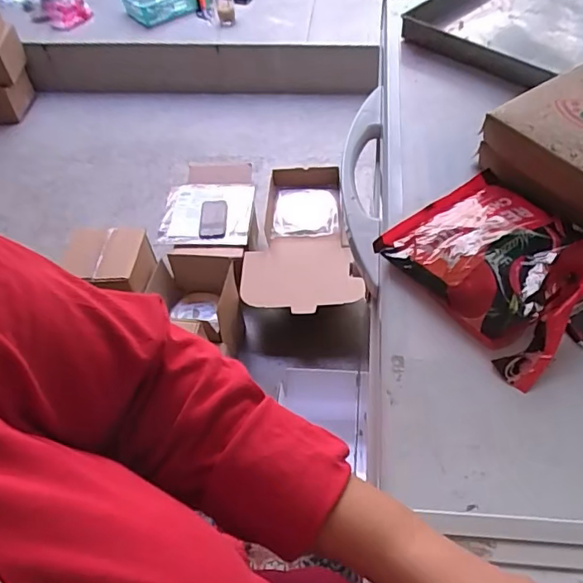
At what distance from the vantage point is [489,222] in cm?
46.9

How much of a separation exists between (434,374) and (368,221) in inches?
8.38

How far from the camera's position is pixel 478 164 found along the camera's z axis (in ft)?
1.833

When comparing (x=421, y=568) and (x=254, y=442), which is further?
(x=254, y=442)

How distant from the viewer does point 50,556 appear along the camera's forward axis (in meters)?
0.170

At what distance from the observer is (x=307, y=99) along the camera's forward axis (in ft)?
8.051

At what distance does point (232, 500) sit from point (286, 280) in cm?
125.5

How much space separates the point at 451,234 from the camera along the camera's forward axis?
46.9 centimetres

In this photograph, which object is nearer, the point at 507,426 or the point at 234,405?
the point at 234,405

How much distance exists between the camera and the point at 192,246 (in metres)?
1.651

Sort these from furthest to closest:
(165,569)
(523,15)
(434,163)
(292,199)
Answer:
(292,199), (523,15), (434,163), (165,569)

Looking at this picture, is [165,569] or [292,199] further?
[292,199]

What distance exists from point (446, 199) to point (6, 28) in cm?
261.1

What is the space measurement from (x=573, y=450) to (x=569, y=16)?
0.690 meters

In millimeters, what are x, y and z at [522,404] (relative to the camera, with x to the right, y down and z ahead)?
(174, 86, 387)

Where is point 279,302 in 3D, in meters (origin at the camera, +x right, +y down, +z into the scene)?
(-0.034, 0.031, 1.475)

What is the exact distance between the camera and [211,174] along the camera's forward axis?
1981 millimetres

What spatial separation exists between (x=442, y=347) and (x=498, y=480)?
0.111 m

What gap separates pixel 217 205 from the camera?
170.3 cm

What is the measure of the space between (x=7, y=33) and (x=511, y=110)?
2.624 meters

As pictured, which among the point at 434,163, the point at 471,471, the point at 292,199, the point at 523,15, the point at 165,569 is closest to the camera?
the point at 165,569

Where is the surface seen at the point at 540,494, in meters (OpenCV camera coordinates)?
(0.168, 0.137, 0.344)

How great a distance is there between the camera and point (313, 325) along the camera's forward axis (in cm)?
145.8
